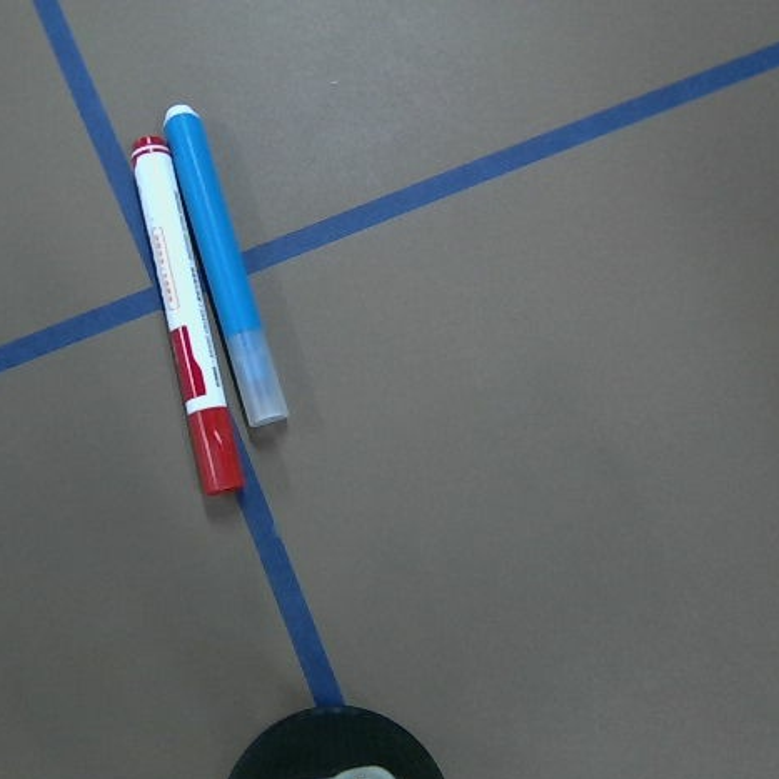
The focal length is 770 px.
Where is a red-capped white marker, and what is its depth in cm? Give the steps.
Position in the image: (152, 162)
Opposite edges: (148, 138), (224, 491)
Size in the image = √((224 − 148)² + (491 − 138)²) = 361 px
Real size ≈ 14.2 cm
Distance = focal length × real size ÷ size in the image = 770 × 14.2 ÷ 361 = 30.3 cm
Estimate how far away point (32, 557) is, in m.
0.286
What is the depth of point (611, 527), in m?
0.289
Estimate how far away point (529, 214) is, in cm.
31.3
